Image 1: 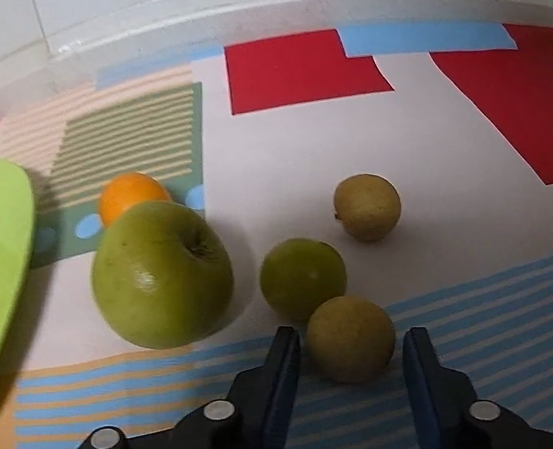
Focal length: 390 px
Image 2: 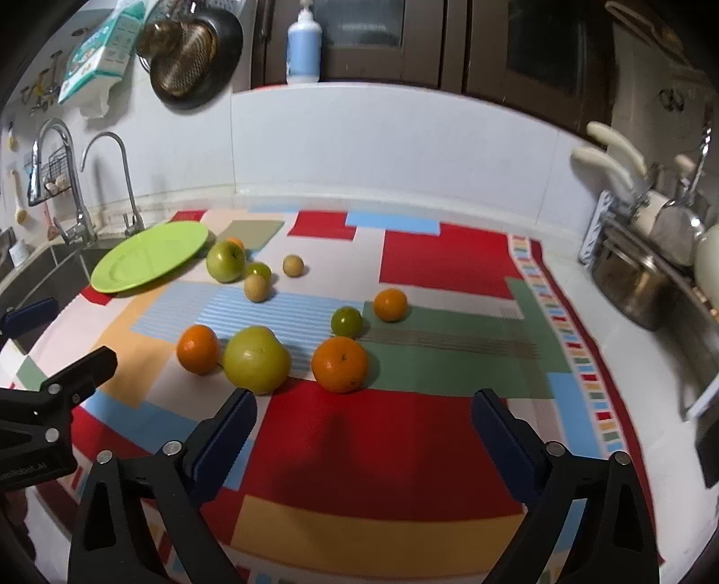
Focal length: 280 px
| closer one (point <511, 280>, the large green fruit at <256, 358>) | The large green fruit at <256, 358> |
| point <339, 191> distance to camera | 0.460m |
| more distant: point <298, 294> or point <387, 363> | Point <298, 294> |
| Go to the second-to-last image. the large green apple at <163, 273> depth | 0.111m |
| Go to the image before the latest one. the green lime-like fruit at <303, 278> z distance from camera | 0.124m |
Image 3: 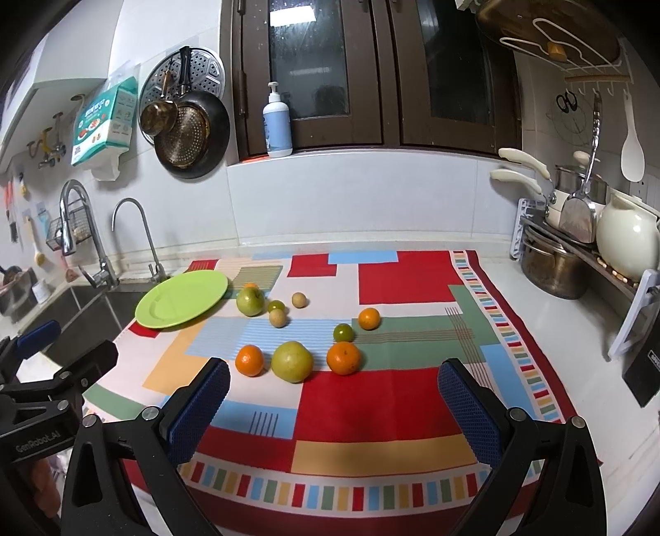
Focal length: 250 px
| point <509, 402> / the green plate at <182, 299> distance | 0.600m |
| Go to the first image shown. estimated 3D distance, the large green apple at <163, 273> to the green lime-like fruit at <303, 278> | 0.044m |
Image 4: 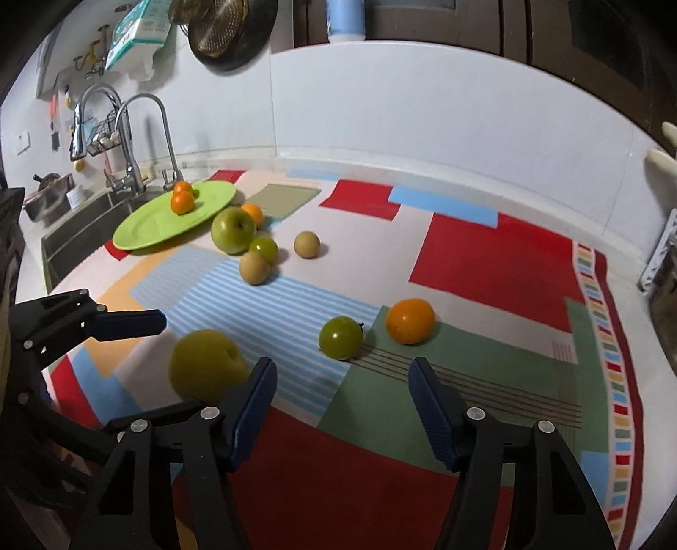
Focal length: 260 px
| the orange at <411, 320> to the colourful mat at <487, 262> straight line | 0.148m |
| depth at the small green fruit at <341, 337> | 0.158m |
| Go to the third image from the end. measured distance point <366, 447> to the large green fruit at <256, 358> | 0.095m |
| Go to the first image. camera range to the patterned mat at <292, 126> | 0.218m |
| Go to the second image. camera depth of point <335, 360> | 0.189m |
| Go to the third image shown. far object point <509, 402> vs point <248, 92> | Point <248, 92> |
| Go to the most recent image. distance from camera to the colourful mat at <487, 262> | 0.250m |
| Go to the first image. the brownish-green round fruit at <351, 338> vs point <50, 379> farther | Point <50, 379> |
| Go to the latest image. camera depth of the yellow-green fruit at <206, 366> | 0.118m |
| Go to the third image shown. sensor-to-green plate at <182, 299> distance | 0.474m |
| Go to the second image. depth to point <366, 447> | 0.170m |
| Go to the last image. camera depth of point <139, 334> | 0.132m |
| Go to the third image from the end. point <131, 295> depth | 0.274m |
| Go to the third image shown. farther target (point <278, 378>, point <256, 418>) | Point <278, 378> |
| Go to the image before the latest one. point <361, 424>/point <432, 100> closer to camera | Point <361, 424> |
